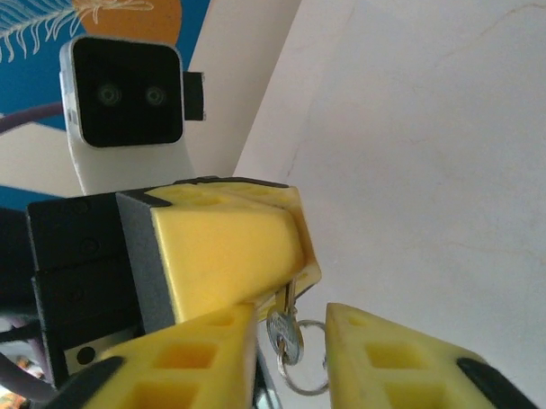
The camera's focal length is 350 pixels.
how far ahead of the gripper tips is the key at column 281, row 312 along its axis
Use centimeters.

About 0.6 cm

